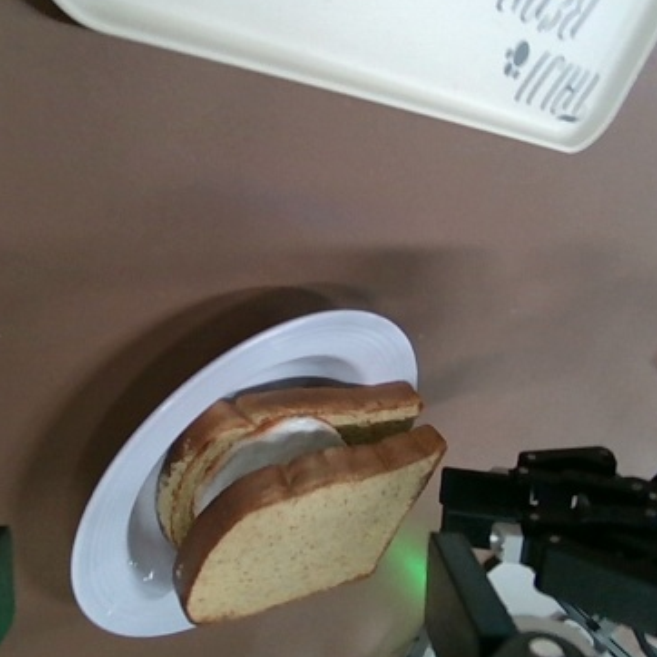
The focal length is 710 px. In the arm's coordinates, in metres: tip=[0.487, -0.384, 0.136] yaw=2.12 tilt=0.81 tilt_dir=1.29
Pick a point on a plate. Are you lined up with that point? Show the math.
Plate: pixel (113, 570)
Going straight down, the gripper lands at: (7, 281)
Offset right in the image ≈ 0.005 m
Offset up in the image ≈ -0.161 m
Image right, in the arm's axes = (cos(yaw), sin(yaw)) = (cos(2.12), sin(2.12)) = (-0.522, 0.853)
Image up, in the arm's axes = (-sin(yaw), cos(yaw)) = (-0.853, -0.522)
Move = offset right × image right + offset up × image up = 0.005 × (-0.522, 0.853) + (-0.161) × (-0.853, -0.522) = (0.135, 0.088) m
Goal = tip + move = (0.487, -0.384) + (0.135, 0.088) = (0.622, -0.296) m
Distance to move = √(0.135² + 0.088²) = 0.161 m
Lined up (within 0.02 m)? 0.161 ≥ 0.02, so no
